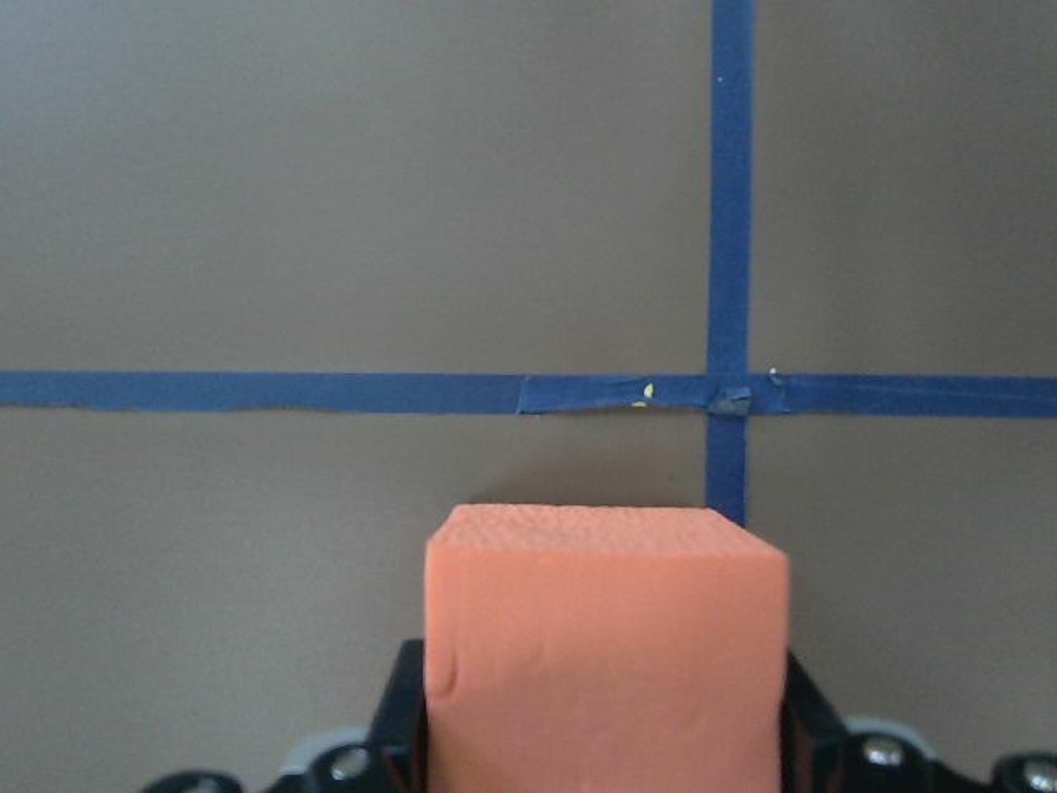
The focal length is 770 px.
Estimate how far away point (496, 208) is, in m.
0.191
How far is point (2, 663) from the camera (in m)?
0.184
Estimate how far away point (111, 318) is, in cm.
19.0
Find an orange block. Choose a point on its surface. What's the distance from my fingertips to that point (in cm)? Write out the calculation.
Where the fingertips would meet: pixel (588, 673), depth ≈ 16.0 cm
Orange block: pixel (606, 640), depth ≈ 12.8 cm
Forward = object depth − fingertip depth = 12.8 − 16.0 = -3.2 cm
Right of the fingertips ≈ 0.1 cm
Down from the fingertips ≈ -1.7 cm
Total distance = √(forward² + right² + down²) = √((-3.2)² + 0.1² + (-1.7)²) = 3.6 cm
